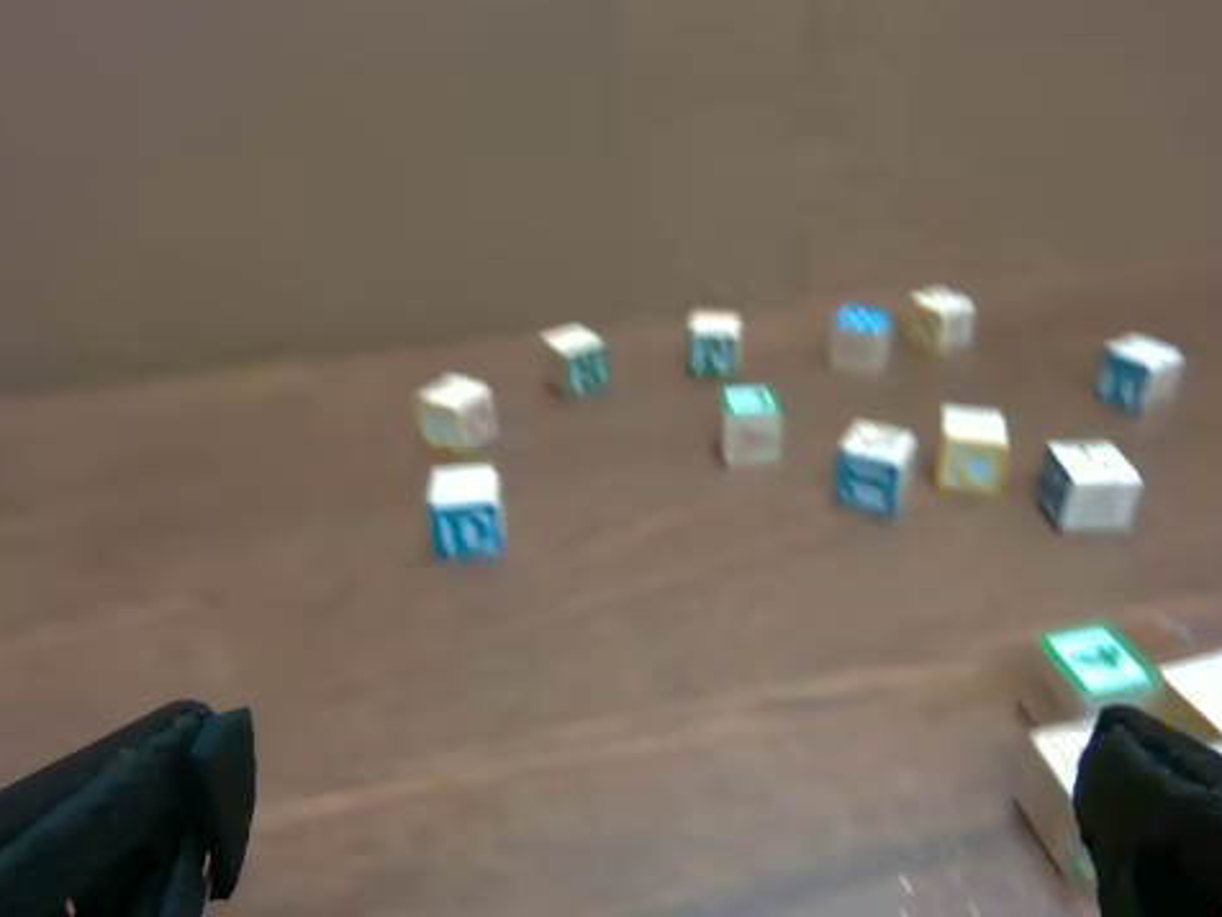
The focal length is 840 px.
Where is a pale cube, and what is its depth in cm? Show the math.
Location: (1089, 489)
Edge pixels: (1089, 440), (1089, 532)
Size in pixels = 532 − 440 = 92 px
Actual size ≈ 4.4 cm
Distance from the camera = focal length × actual size / size in pixels = 840 × 4.4 / 92 = 40.2 cm
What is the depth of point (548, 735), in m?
0.300
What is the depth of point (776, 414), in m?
0.435
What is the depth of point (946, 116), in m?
0.622
